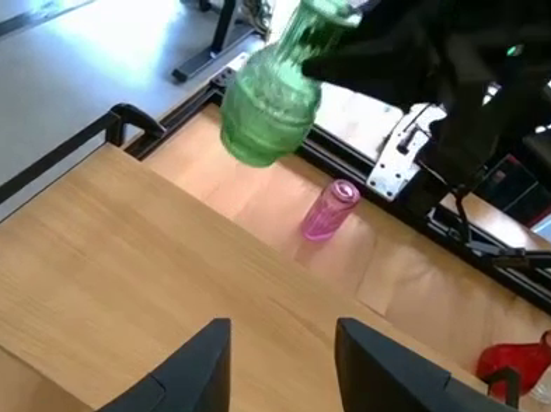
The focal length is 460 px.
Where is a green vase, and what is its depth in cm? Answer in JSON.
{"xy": [271, 100], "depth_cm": 32.8}
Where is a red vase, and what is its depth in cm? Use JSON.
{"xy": [530, 358], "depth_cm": 54.6}
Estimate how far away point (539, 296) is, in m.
0.70
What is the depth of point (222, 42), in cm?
235.4
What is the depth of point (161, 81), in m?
2.09
